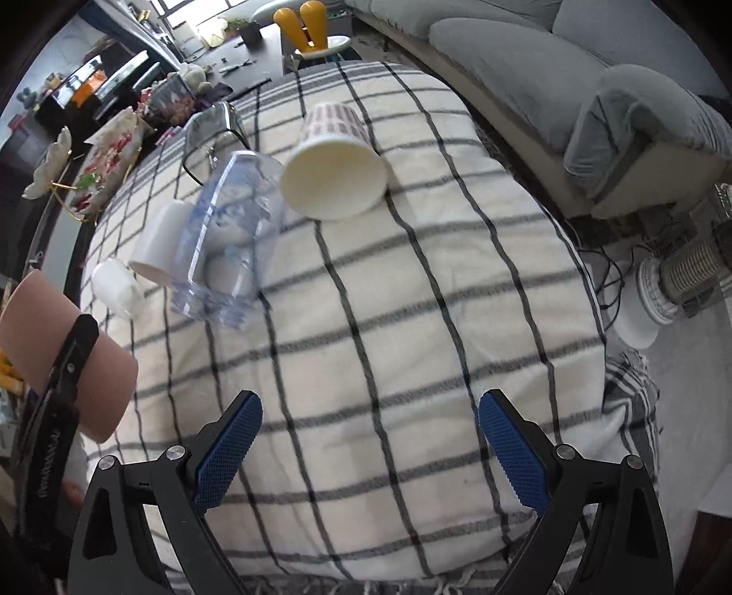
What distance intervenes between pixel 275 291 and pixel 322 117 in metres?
0.137

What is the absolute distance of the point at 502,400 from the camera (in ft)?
0.309

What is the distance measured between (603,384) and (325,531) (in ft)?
0.724

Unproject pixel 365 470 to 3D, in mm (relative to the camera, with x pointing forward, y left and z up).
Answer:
(159, 3, -98)

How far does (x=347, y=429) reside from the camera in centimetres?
16.8

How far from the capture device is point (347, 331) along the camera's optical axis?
18.5 centimetres

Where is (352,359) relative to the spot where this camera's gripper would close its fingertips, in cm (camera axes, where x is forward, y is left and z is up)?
(5.1, 1.2, 0.8)

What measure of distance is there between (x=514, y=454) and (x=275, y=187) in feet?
0.655

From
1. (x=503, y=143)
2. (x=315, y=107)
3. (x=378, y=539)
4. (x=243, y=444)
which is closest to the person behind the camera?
(x=243, y=444)

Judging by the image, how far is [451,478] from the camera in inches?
5.89

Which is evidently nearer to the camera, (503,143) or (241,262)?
(241,262)

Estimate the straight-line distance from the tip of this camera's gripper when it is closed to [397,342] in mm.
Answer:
55

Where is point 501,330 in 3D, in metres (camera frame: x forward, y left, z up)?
(0.169, -0.086, -0.010)

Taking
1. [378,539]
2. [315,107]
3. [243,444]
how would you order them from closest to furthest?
[243,444], [378,539], [315,107]

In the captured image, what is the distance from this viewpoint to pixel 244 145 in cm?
24.1

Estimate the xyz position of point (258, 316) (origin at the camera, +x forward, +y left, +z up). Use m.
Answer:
(0.198, 0.082, -0.001)

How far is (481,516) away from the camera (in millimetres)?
138

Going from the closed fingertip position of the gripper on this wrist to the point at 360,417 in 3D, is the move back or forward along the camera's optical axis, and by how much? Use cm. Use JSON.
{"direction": "forward", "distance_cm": 4.0}

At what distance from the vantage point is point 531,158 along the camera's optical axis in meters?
0.537

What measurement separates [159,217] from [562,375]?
323 mm

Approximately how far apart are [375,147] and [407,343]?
181 mm

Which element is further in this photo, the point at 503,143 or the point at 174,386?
the point at 503,143

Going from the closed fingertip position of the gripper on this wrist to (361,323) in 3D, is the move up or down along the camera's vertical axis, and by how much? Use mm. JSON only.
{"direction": "up", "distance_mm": 30}

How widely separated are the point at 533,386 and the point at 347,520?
150 mm

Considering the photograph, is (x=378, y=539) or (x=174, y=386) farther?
(x=174, y=386)

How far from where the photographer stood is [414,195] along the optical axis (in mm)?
205

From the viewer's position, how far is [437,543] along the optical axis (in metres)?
0.137
